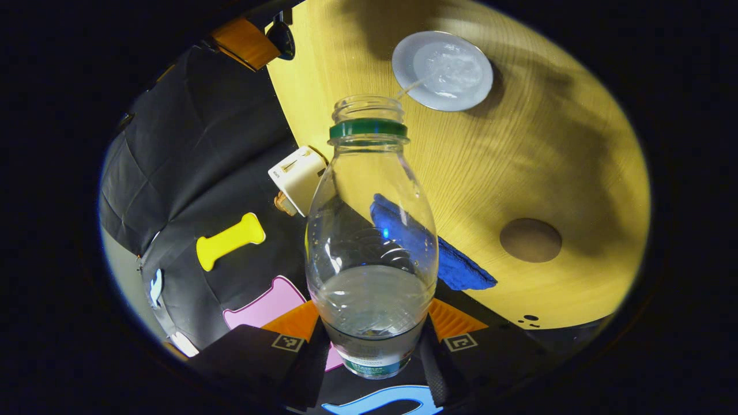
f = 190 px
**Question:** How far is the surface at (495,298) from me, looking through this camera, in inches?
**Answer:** Around 11.9 in

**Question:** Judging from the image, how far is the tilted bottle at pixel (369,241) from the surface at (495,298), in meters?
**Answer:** Around 0.427 m

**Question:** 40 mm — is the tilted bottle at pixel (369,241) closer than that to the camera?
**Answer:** No

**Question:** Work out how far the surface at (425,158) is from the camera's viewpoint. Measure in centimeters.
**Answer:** Around 21.6 cm

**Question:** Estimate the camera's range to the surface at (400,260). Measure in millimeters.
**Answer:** Around 74 mm

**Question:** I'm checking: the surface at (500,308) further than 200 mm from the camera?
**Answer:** Yes

